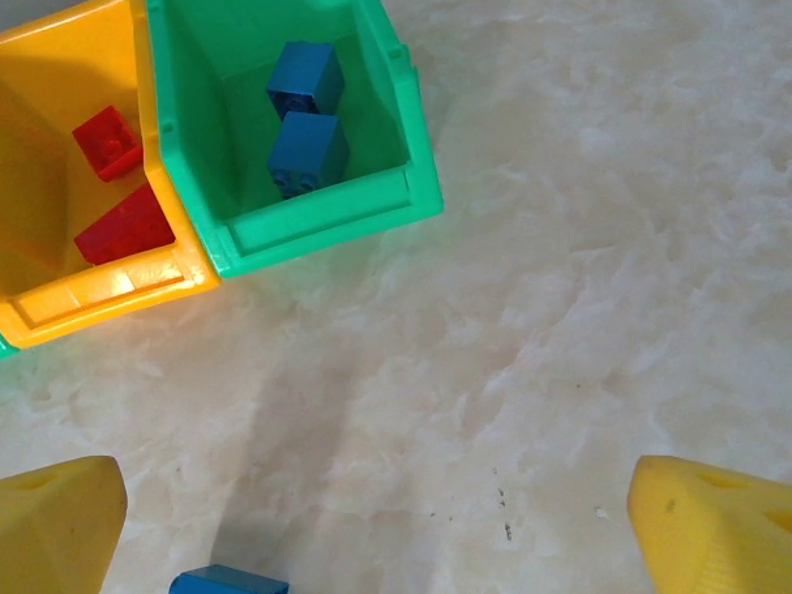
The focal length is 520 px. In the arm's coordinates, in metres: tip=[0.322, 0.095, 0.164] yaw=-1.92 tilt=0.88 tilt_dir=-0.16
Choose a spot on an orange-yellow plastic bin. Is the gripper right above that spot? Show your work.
Orange-yellow plastic bin: at (37, 80)
Spot straight below the gripper: (450, 497)
Offset right in the picture ~ -0.236 m
Offset up in the picture ~ 0.243 m
Picture right, in the arm's axes = (cos(yaw), sin(yaw)) = (cos(-1.92), sin(-1.92)) = (-0.342, -0.940)
Picture up, in the arm's axes = (-sin(yaw), cos(yaw)) = (0.940, -0.342)
Move = offset right * picture right + offset up * picture up = -0.236 * (-0.342, -0.940) + 0.243 * (0.940, -0.342) = (0.309, 0.139) m
Target = tip + move = (0.322, 0.095) + (0.309, 0.139) = (0.631, 0.234) m
Length of the move = sqrt(0.309**2 + 0.139**2) = 0.339 m
Lined up (within 0.02 m)? 0.339 >= 0.02, so no
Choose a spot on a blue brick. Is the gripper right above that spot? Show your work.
Blue brick: at (309, 158)
Spot straight below the gripper: (450, 497)
Offset right in the picture ~ -0.061 m
Offset up in the picture ~ 0.169 m
Picture right, in the arm's axes = (cos(yaw), sin(yaw)) = (cos(-1.92), sin(-1.92)) = (-0.342, -0.940)
Picture up, in the arm's axes = (-sin(yaw), cos(yaw)) = (0.940, -0.342)
Move = offset right * picture right + offset up * picture up = -0.061 * (-0.342, -0.940) + 0.169 * (0.940, -0.342) = (0.180, 0.000) m
Target = tip + move = (0.322, 0.095) + (0.180, 0.000) = (0.502, 0.095) m
Length of the move = sqrt(0.180**2 + 0.000**2) = 0.180 m
Lined up (within 0.02 m)? 0.180 >= 0.02, so no
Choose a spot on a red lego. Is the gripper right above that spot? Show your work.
Red lego: at (108, 145)
Spot straight below the gripper: (450, 497)
Offset right in the picture ~ -0.199 m
Offset up in the picture ~ 0.208 m
Picture right, in the arm's axes = (cos(yaw), sin(yaw)) = (cos(-1.92), sin(-1.92)) = (-0.342, -0.940)
Picture up, in the arm's axes = (-sin(yaw), cos(yaw)) = (0.940, -0.342)
Move = offset right * picture right + offset up * picture up = -0.199 * (-0.342, -0.940) + 0.208 * (0.940, -0.342) = (0.264, 0.116) m
Target = tip + move = (0.322, 0.095) + (0.264, 0.116) = (0.586, 0.211) m
Length of the move = sqrt(0.264**2 + 0.116**2) = 0.288 m
Lined up (within 0.02 m)? 0.288 >= 0.02, so no
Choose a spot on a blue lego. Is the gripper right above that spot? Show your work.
Blue lego: at (305, 84)
Spot straight below the gripper: (450, 497)
Offset right in the picture ~ -0.065 m
Offset up in the picture ~ 0.222 m
Picture right, in the arm's axes = (cos(yaw), sin(yaw)) = (cos(-1.92), sin(-1.92)) = (-0.342, -0.940)
Picture up, in the arm's axes = (-sin(yaw), cos(yaw)) = (0.940, -0.342)
Move = offset right * picture right + offset up * picture up = -0.065 * (-0.342, -0.940) + 0.222 * (0.940, -0.342) = (0.231, -0.015) m
Target = tip + move = (0.322, 0.095) + (0.231, -0.015) = (0.553, 0.080) m
Length of the move = sqrt(0.231**2 + (-0.015)**2) = 0.231 m
Lined up (within 0.02 m)? 0.231 >= 0.02, so no
